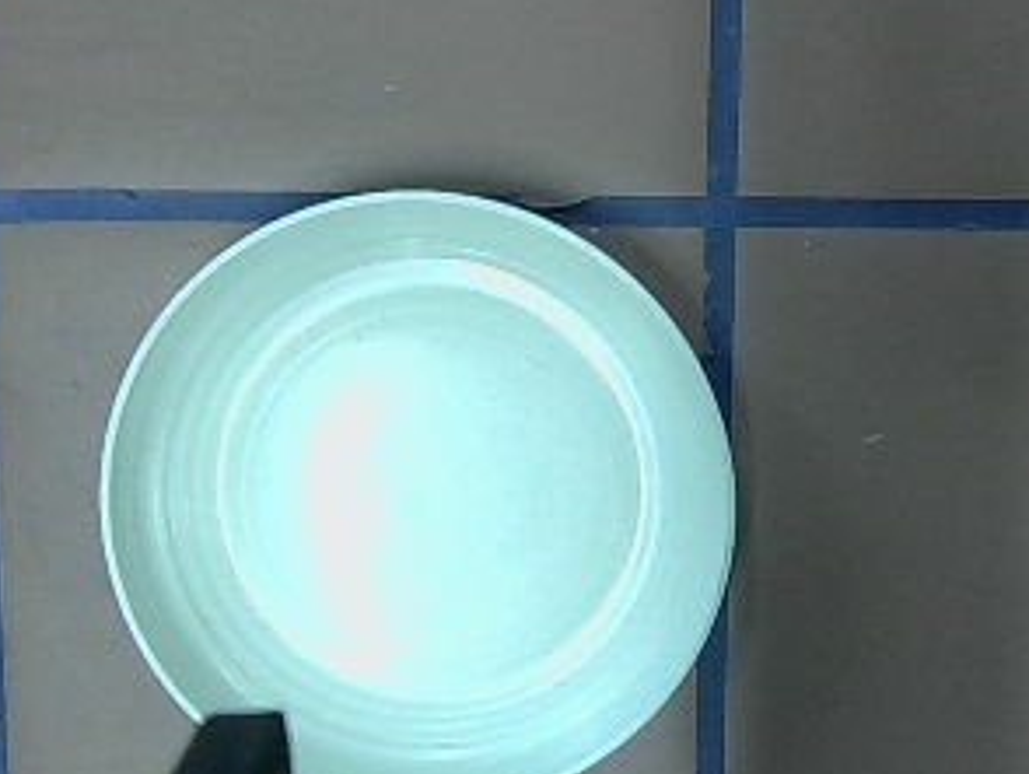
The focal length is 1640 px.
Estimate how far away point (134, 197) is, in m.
0.518
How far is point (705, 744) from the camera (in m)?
0.544
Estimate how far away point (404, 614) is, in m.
0.531
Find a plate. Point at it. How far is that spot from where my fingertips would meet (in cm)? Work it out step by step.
Where the fingertips would meet: pixel (782, 742), depth ≈ 15.9 cm
Plate: pixel (421, 509), depth ≈ 52.6 cm
Forward = object depth - fingertip depth = 52.6 - 15.9 = 36.7 cm
Right of the fingertips ≈ -9.0 cm
Down from the fingertips ≈ 1.4 cm
Total distance = √(forward² + right² + down²) = √(36.7² + (-9.0)² + 1.4²) = 37.8 cm
